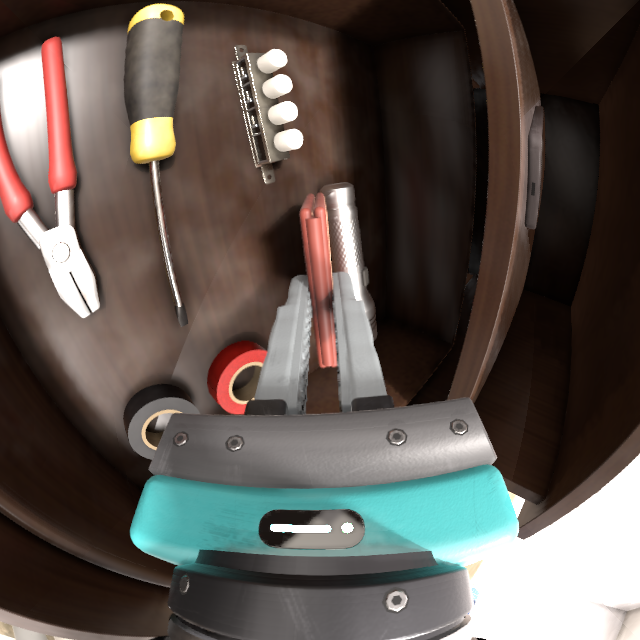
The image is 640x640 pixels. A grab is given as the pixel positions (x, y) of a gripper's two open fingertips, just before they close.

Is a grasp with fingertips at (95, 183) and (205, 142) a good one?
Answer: Yes

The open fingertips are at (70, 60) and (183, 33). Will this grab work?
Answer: No

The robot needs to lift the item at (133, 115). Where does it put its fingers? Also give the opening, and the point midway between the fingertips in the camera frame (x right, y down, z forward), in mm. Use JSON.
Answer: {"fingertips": [[102, 158], [194, 84]], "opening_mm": 73, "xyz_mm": [-98, -117, 104]}

